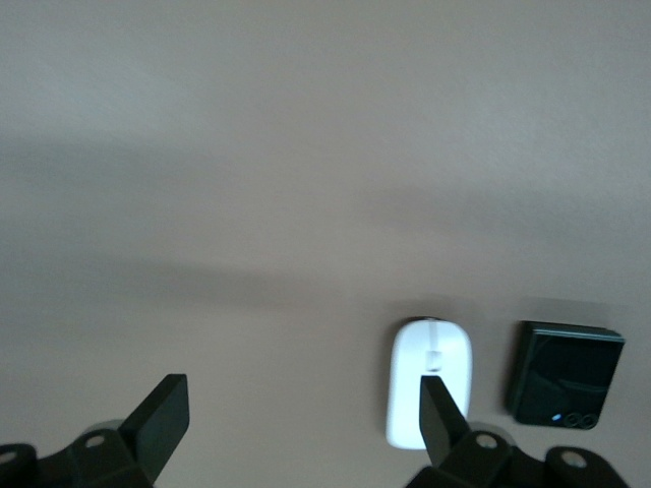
> Across, is the phone @ <565, 375> bigger than 3.3 cm?
Yes.
> How far is the phone @ <565, 375> from the mouse @ <409, 372> in cm? Round it. Number only.
12
